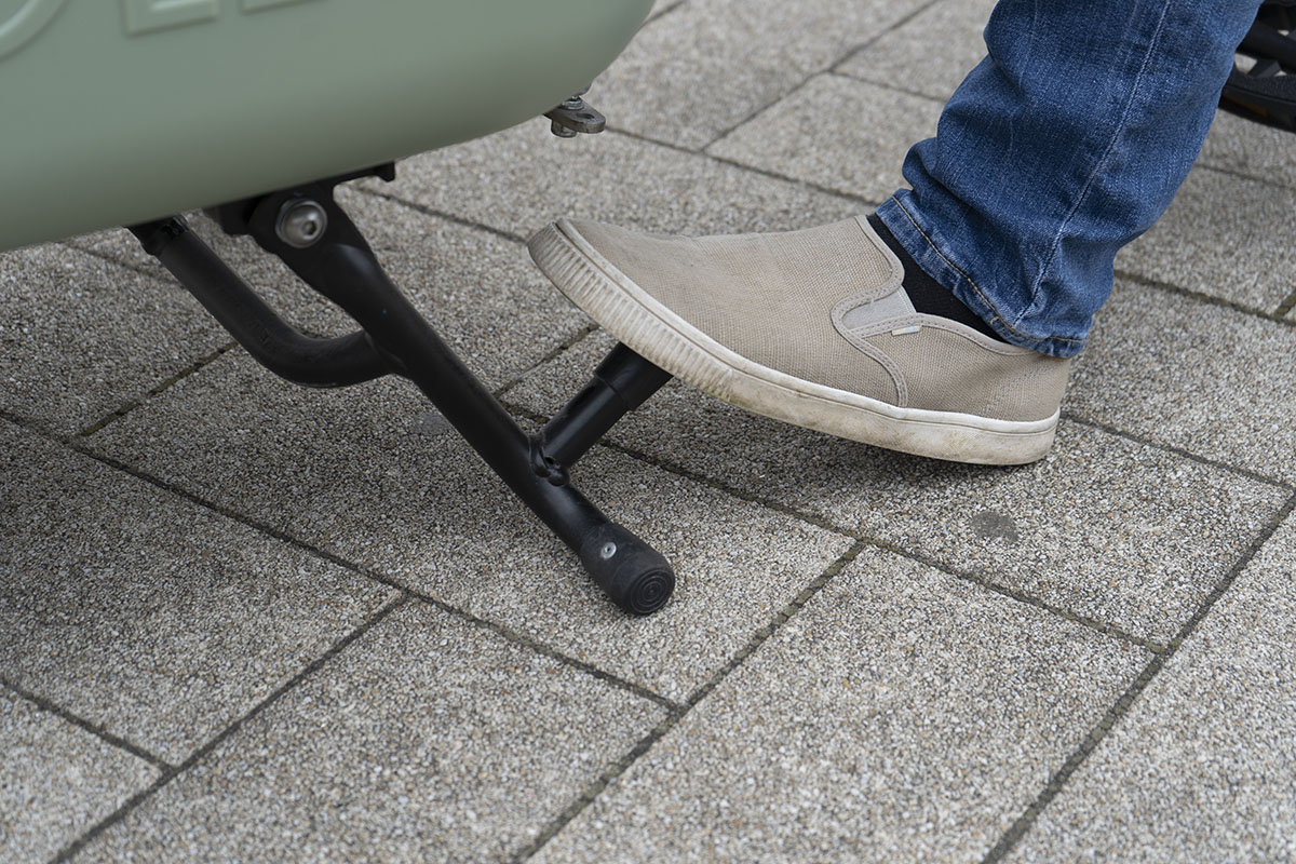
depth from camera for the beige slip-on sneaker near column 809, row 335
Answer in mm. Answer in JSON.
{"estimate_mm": 1114}
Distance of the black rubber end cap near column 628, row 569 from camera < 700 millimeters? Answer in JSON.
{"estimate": false}
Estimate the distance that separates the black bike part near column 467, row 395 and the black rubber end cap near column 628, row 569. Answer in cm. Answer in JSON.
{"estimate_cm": 12}
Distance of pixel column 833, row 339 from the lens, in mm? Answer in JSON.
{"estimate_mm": 1120}
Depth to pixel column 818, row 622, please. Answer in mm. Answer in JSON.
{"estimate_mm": 1066}
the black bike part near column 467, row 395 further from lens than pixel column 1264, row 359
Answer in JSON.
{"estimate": false}
